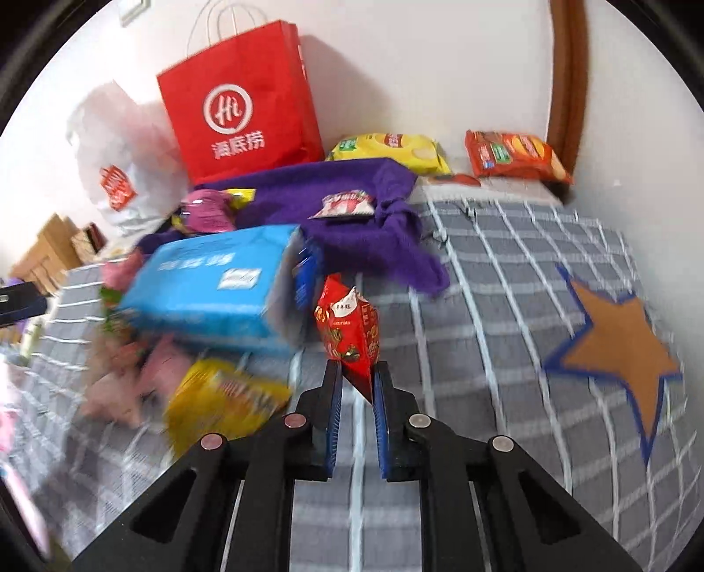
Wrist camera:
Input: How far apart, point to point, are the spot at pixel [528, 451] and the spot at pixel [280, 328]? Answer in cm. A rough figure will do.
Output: The distance is about 17 cm.
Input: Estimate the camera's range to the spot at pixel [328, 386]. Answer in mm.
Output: Maybe 95 mm.
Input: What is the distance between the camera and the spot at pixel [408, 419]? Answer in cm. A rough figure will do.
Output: 8 cm.
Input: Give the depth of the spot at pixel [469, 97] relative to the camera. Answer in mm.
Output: 355 mm.
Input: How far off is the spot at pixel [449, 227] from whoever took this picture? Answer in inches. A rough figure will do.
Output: Estimated at 10 in.
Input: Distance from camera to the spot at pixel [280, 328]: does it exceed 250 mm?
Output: No
